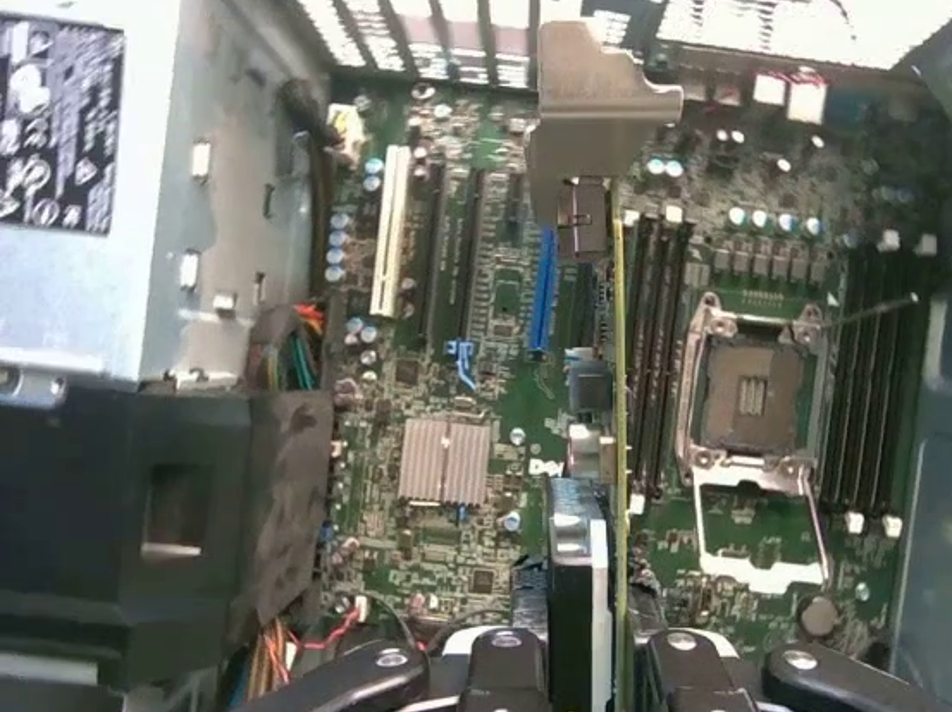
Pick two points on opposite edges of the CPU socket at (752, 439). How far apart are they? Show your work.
True size ≈ 13.8 cm
Edge pixels: (752, 317), (752, 589)
Apparent size = 589 - 317 = 272 px
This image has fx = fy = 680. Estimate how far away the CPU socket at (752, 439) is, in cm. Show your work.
Distance from the camera = focal length * true size / apparent size = 680 * 13.8 / 272 = 34.5 cm
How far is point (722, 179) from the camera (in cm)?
35.8
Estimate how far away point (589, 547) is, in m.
0.129
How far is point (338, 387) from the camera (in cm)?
34.8
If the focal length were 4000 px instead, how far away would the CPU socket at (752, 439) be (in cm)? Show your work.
Distance from the camera = focal length * true size / apparent size = 4000 * 13.8 / 272 = 202.9 cm
